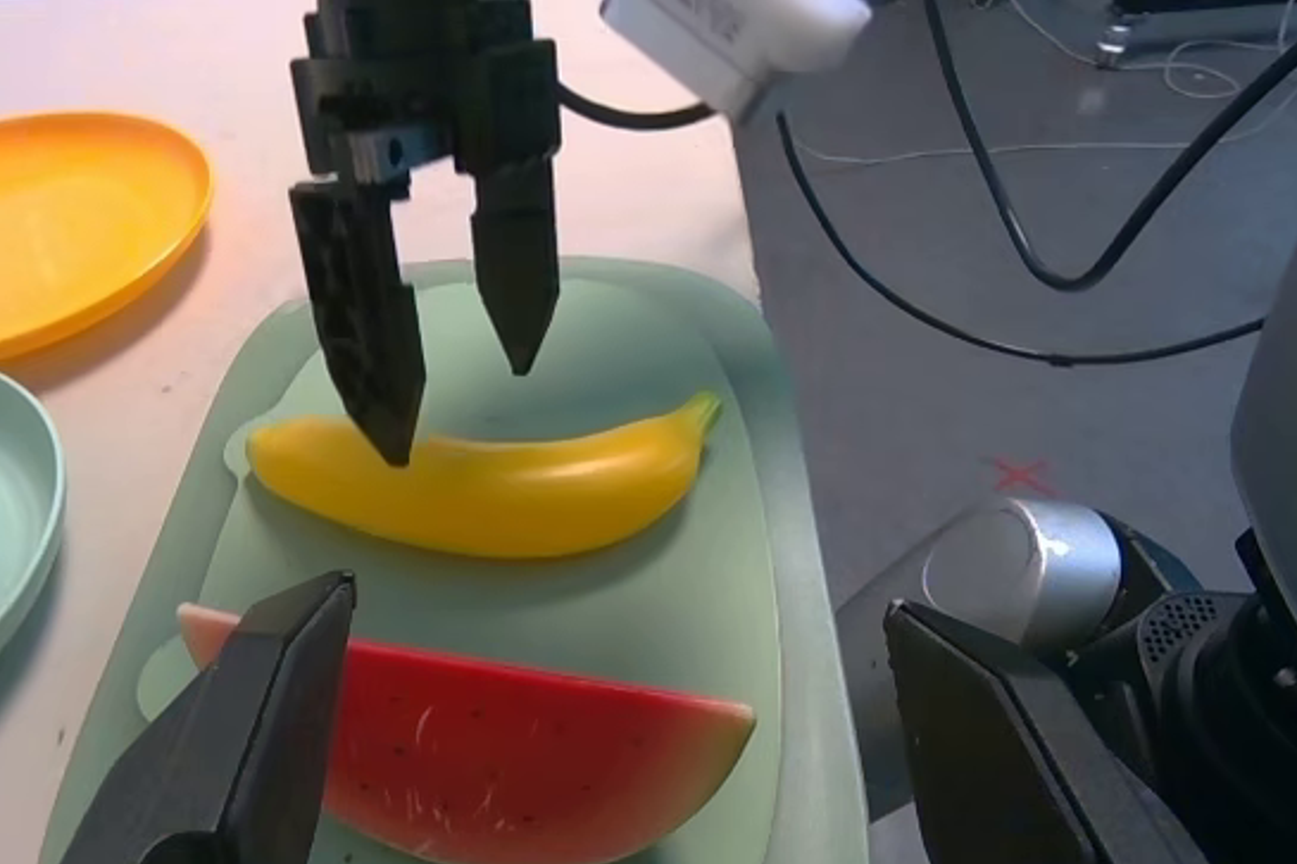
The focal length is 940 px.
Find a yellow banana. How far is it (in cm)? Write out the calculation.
Position in the image: (567, 496)
Edge pixels: (279, 495), (695, 471)
Size in pixels = sqrt((695 - 279)^2 + (495 - 471)^2) = 417 px
Physical size ≈ 12.9 cm
Distance = focal length * physical size / size in pixels = 940 * 12.9 / 417 = 29.1 cm
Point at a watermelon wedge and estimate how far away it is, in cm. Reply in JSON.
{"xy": [472, 762], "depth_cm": 18.7}
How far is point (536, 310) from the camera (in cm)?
31.3
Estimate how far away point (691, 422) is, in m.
0.292
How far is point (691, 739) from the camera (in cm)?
17.1
